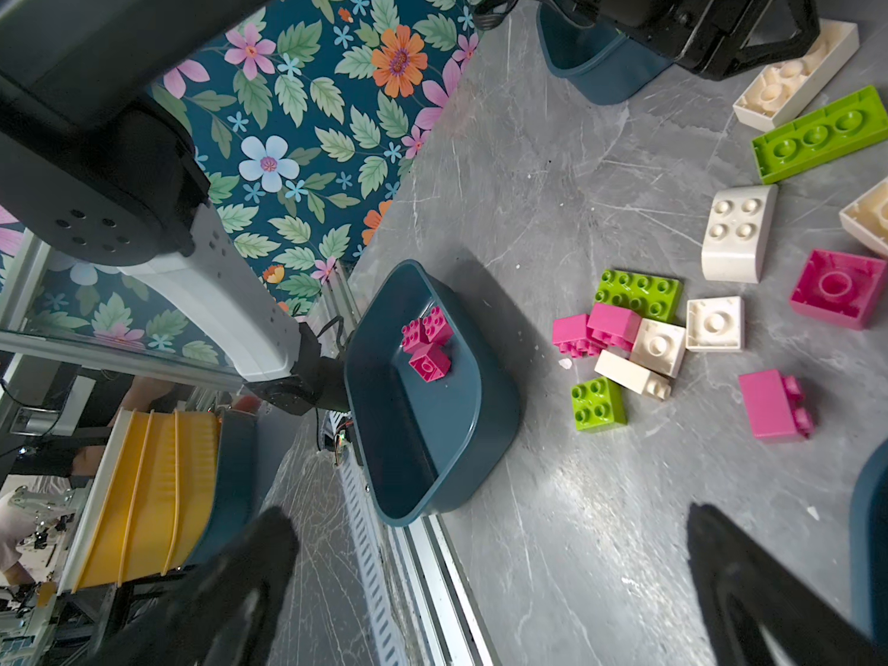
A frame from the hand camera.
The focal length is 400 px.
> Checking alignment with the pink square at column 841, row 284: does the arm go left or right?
right
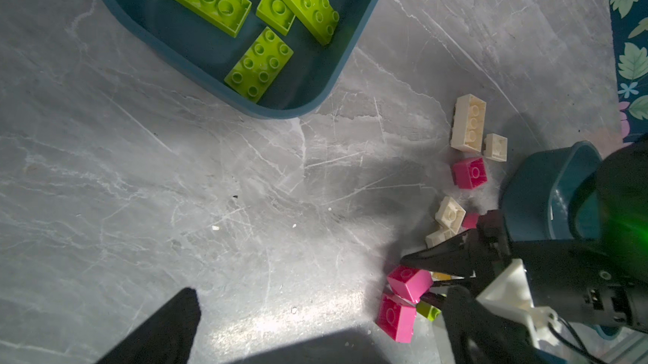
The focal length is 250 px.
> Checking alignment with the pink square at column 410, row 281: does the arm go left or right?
right
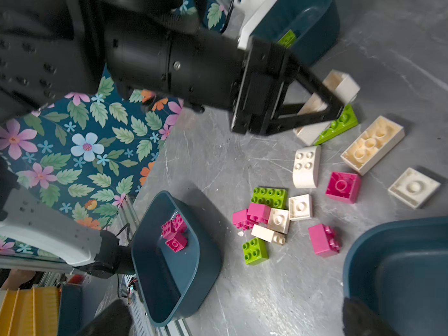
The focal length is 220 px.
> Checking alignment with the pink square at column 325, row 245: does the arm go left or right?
right
